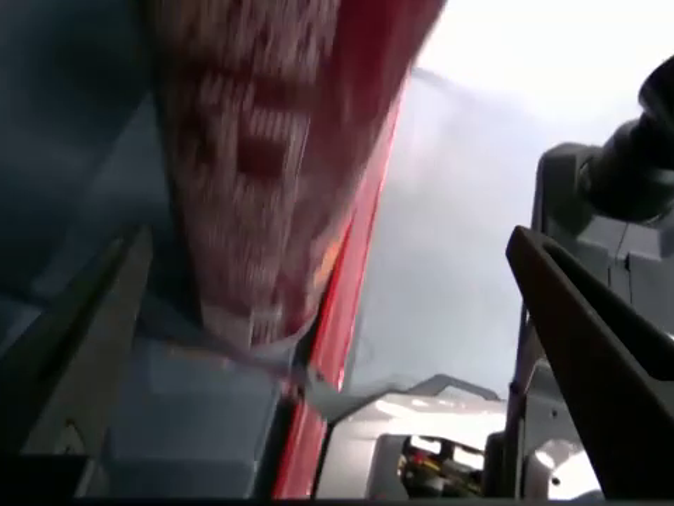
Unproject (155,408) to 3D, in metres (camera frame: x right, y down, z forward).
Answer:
(-0.085, 0.073, 0.208)

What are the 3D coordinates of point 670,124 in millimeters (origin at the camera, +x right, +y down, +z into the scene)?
(268, -103, 400)

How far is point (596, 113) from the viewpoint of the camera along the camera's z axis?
1.782m

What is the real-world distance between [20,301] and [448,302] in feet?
4.026

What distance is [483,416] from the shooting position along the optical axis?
97.3cm

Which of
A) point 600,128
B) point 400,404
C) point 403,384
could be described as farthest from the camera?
point 600,128

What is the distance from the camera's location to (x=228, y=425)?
211 mm

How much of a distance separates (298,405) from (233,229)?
0.120 metres

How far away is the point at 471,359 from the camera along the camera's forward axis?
50.23 inches

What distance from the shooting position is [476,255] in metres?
1.445

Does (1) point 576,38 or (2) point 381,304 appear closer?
(2) point 381,304

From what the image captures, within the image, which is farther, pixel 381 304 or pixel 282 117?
pixel 381 304

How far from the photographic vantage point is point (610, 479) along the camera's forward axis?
92 millimetres

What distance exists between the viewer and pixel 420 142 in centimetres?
162.5

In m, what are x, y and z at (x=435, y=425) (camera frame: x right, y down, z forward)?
(0.201, 0.353, 0.960)

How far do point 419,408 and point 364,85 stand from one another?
93.9cm

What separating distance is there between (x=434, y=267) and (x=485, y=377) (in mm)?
332

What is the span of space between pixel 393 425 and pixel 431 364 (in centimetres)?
33.7

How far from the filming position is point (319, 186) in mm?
125

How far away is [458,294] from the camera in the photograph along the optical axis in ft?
4.478

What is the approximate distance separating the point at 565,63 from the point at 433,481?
165.3cm

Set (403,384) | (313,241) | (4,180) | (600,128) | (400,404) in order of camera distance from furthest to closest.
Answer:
(600,128)
(403,384)
(400,404)
(4,180)
(313,241)

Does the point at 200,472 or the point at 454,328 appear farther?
the point at 454,328
